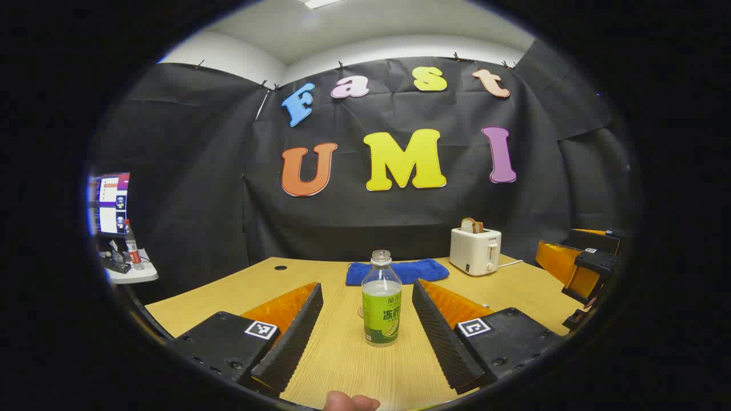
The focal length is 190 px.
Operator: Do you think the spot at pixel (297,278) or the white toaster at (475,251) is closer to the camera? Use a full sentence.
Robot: Of the spot at pixel (297,278) and the white toaster at (475,251), the camera is closer to the white toaster at (475,251).
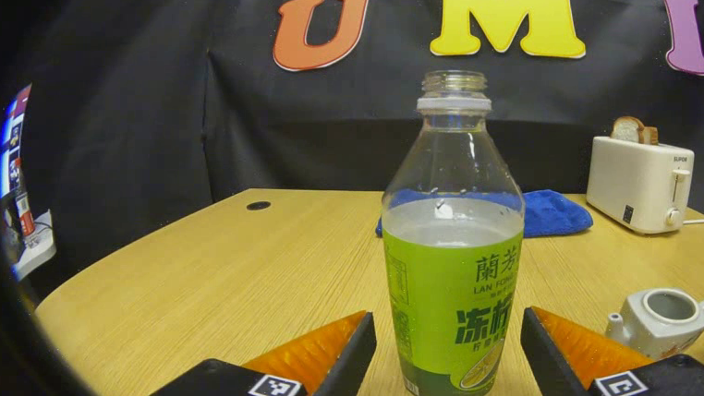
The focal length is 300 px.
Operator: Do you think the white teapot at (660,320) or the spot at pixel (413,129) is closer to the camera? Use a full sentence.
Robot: Of the white teapot at (660,320) and the spot at pixel (413,129), the camera is closer to the white teapot at (660,320).
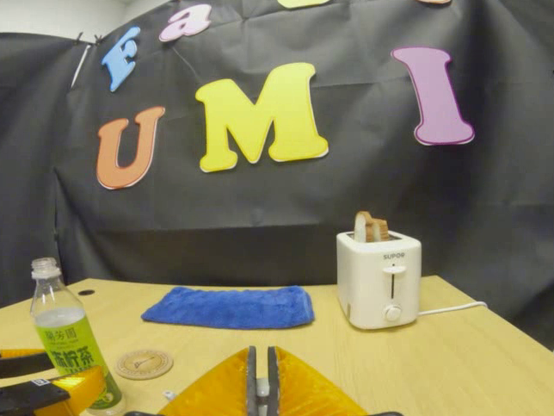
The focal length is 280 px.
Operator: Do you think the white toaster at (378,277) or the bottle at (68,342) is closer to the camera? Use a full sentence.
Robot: Of the white toaster at (378,277) and the bottle at (68,342), the camera is closer to the bottle.
